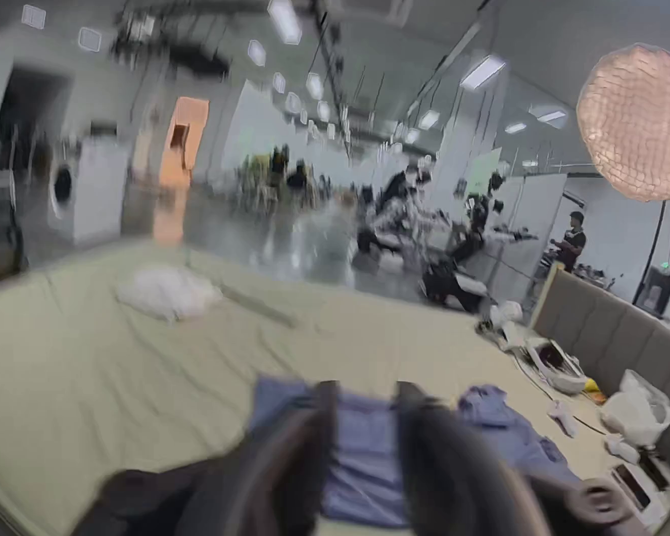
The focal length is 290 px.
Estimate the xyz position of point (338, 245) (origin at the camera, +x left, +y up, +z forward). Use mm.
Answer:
(-48, 344, 4423)

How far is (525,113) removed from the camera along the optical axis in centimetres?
603.1

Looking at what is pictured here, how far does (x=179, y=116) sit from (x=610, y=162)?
8178mm

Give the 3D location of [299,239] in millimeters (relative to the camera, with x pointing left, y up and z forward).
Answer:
(523, 417, 4217)

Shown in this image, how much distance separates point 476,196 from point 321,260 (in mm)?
1926

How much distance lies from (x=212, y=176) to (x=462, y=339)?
23.667 feet

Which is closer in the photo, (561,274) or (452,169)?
(561,274)

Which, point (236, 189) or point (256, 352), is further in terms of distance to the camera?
point (236, 189)

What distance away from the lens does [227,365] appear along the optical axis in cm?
55.6

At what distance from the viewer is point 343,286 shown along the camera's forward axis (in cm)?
274.2

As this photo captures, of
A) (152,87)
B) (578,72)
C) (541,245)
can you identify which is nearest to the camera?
(541,245)

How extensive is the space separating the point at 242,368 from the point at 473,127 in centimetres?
685.0

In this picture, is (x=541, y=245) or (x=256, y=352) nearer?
(x=256, y=352)

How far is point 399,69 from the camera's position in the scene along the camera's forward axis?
6478 millimetres

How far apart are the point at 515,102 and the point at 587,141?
272.21 inches

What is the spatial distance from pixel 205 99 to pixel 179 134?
3.596 feet

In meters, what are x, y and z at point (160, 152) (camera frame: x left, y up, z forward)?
(4.571, 2.905, 6.192)

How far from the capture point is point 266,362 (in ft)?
1.977

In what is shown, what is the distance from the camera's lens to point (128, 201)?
3.782 m

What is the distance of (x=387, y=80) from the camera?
6.592 metres

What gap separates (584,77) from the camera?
3602 millimetres

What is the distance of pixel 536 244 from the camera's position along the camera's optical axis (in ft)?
8.569

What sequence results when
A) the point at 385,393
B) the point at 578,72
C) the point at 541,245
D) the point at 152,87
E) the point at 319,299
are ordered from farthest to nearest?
the point at 152,87 → the point at 578,72 → the point at 541,245 → the point at 319,299 → the point at 385,393
